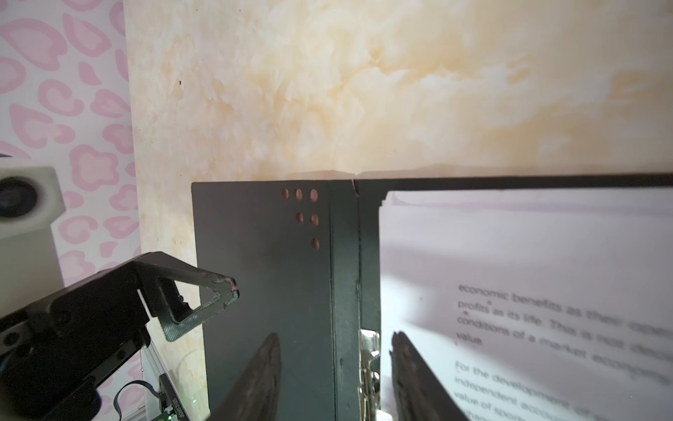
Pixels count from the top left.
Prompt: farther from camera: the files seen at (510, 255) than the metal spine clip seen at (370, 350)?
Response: No

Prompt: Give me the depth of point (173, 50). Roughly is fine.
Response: 29 centimetres

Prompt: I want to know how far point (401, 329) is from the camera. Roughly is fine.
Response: 12 centimetres

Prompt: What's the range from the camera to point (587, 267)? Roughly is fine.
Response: 8 centimetres

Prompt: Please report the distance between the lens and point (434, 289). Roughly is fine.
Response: 11 centimetres

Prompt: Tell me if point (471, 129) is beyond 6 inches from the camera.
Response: No

